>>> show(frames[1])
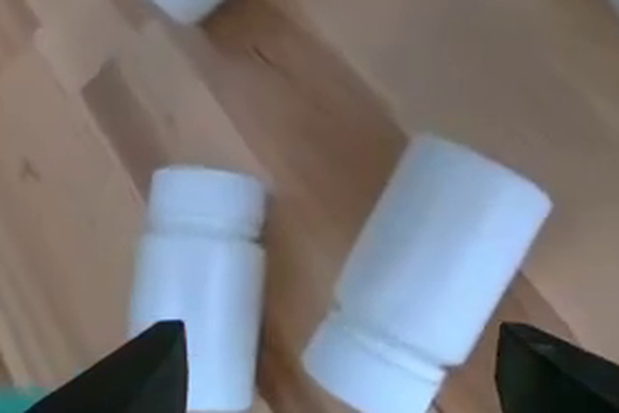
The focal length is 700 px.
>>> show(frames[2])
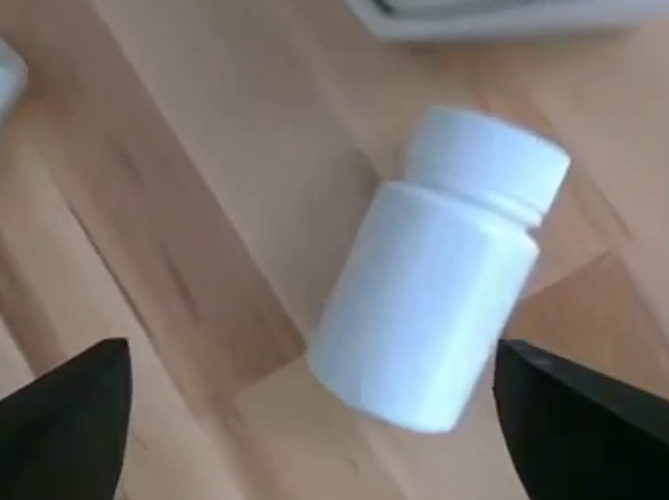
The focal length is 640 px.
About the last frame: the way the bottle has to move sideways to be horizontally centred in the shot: left.
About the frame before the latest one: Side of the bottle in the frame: left.
